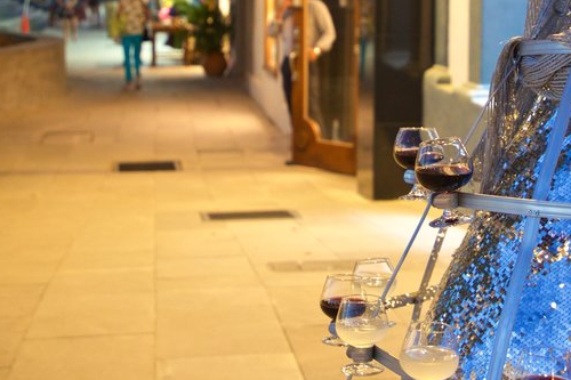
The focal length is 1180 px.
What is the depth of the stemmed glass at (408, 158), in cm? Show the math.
Edges: (419, 126), (403, 199)
Real size ≈ 16.6 cm
Size in pixels = √((419 - 403)² + (199 - 126)²) = 75 px
Distance from the camera = focal length × real size / size in pixels = 1180 × 16.6 / 75 = 261.2 cm
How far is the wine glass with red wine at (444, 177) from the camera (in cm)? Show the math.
Edges: (440, 138), (440, 226)
Real size ≈ 16.3 cm
Size in pixels = 226 - 138 = 88 px
Distance from the camera = focal length × real size / size in pixels = 1180 × 16.3 / 88 = 218.6 cm
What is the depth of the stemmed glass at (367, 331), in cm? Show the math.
Edges: (363, 296), (363, 376)
Real size ≈ 16.3 cm
Size in pixels = 376 - 296 = 80 px
Distance from the camera = focal length × real size / size in pixels = 1180 × 16.3 / 80 = 240.4 cm
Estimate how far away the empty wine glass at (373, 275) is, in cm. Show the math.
Edges: (352, 271), (393, 271)
Real size ≈ 9.7 cm
Size in pixels = 393 - 352 = 41 px
Distance from the camera = focal length × real size / size in pixels = 1180 × 9.7 / 41 = 279.2 cm
